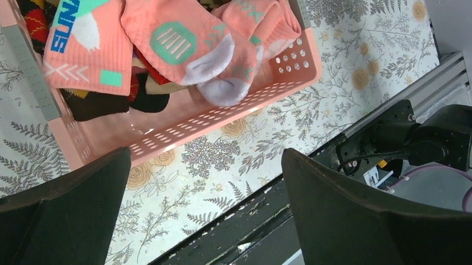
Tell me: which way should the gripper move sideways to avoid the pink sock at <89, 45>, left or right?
right
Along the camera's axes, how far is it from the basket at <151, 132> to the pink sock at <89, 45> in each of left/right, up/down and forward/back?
left: 1.8 inches / up: 3.5 inches / back: 2.8 inches
